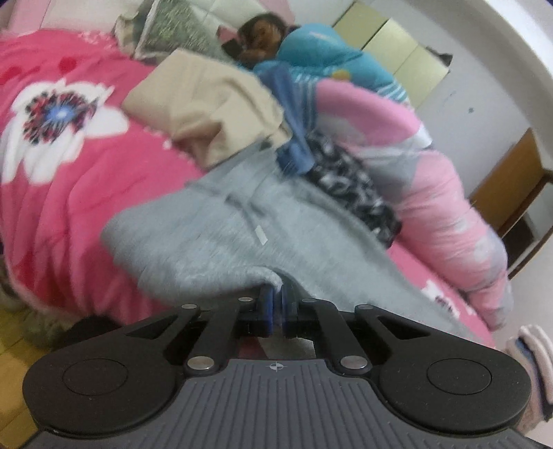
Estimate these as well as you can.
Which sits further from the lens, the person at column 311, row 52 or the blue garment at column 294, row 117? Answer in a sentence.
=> That would be the person.
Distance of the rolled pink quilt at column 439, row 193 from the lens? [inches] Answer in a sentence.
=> The depth is 25.7in.
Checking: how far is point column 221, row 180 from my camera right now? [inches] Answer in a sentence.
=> The depth is 11.8in.
